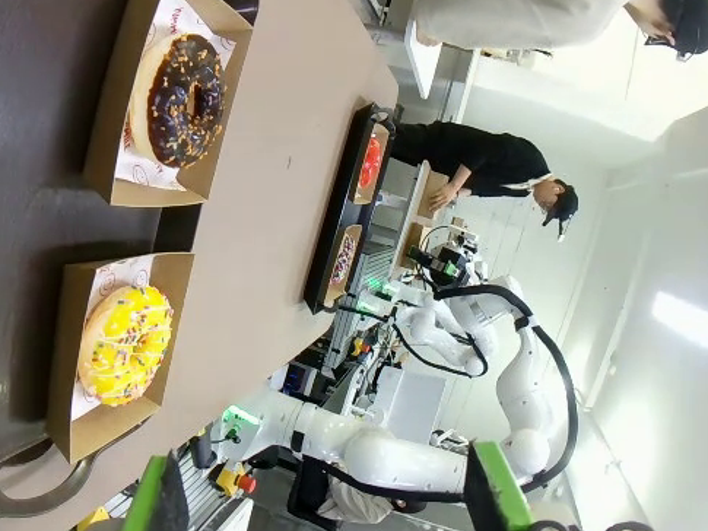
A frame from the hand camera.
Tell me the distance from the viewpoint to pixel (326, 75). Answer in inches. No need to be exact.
Approximately 28 in.
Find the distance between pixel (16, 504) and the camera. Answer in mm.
Approximately 271 mm.
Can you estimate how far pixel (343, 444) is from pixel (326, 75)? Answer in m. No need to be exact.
Approximately 0.76 m.
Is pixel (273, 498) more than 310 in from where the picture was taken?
No.
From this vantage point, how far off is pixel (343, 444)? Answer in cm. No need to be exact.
Approximately 110 cm.
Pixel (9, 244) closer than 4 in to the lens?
No.
